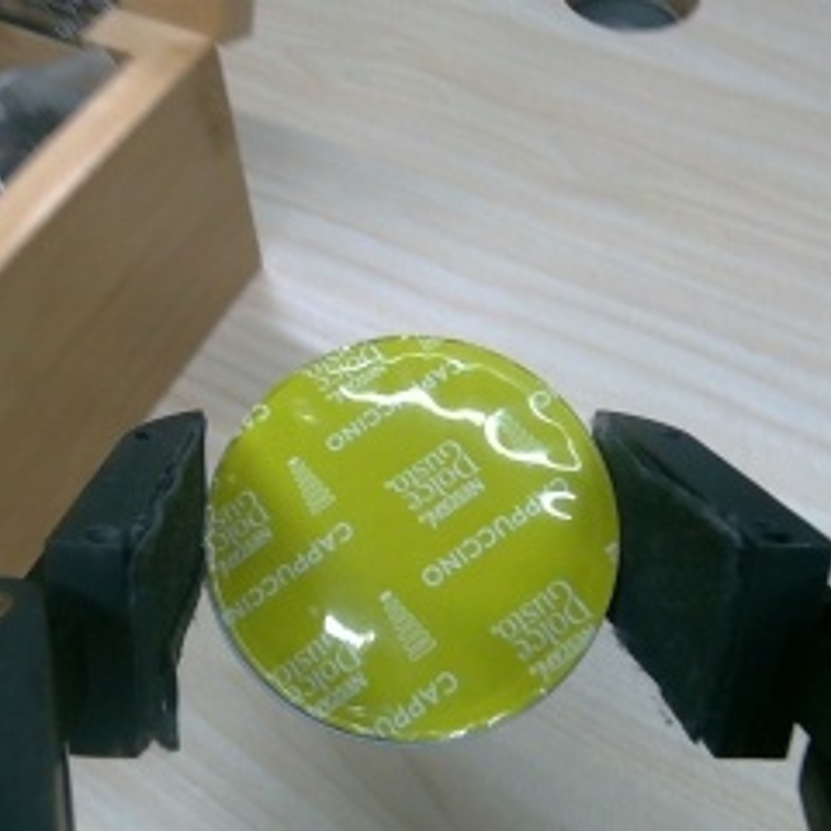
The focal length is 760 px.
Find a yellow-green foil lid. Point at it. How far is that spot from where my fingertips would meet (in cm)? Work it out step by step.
Where the fingertips would meet: pixel (390, 458), depth ≈ 11.2 cm
Yellow-green foil lid: pixel (417, 510), depth ≈ 8.3 cm
Forward = object depth − fingertip depth = 8.3 − 11.2 = -2.9 cm
Right of the fingertips ≈ 0.1 cm
Down from the fingertips ≈ 0.4 cm
Straight-line distance = √(forward² + right² + down²) = √((-2.9)² + 0.1² + 0.4²) = 2.9 cm
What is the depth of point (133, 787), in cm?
15.8
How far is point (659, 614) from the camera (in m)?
0.079
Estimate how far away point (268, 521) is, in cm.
8.5
